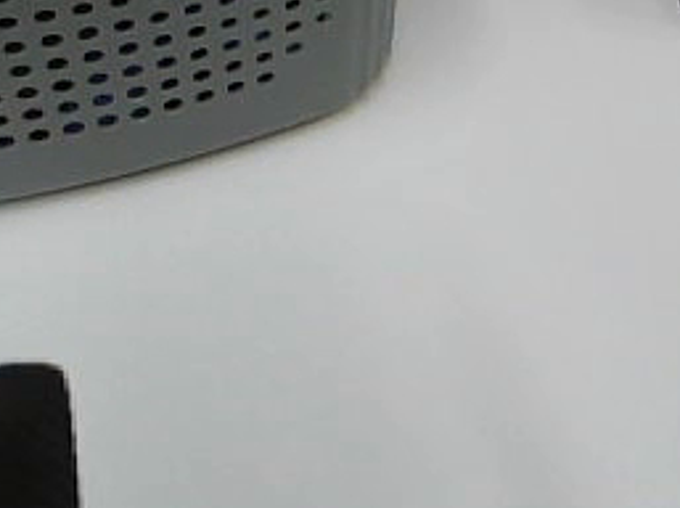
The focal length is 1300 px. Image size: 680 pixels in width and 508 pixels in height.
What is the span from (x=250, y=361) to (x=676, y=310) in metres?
0.137

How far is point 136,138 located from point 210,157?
0.035 metres

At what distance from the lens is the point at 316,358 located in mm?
412

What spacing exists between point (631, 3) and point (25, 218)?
23.9 centimetres

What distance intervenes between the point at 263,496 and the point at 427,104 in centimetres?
15.6

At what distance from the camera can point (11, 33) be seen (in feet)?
1.221

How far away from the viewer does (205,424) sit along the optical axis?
15.76 inches

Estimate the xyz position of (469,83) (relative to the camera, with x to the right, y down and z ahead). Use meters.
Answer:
(0.047, -0.062, 0.474)

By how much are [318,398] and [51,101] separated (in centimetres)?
12.0

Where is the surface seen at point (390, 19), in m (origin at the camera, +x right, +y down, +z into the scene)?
(0.017, -0.080, 0.444)

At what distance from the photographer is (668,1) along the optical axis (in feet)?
1.633

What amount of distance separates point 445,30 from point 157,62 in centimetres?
13.1

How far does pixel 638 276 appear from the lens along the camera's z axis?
16.81 inches

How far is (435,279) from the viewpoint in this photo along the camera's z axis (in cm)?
42.7

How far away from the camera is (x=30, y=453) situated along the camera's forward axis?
112mm

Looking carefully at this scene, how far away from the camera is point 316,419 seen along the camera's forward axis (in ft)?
1.313

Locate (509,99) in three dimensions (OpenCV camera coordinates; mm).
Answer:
(62, -56, 470)

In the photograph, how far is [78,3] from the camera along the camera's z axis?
1.231 ft
